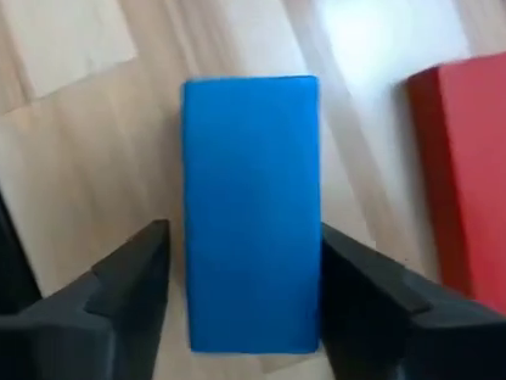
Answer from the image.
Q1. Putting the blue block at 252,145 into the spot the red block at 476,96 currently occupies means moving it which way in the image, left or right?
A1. Right.

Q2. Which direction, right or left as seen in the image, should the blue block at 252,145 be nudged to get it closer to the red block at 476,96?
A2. Right.

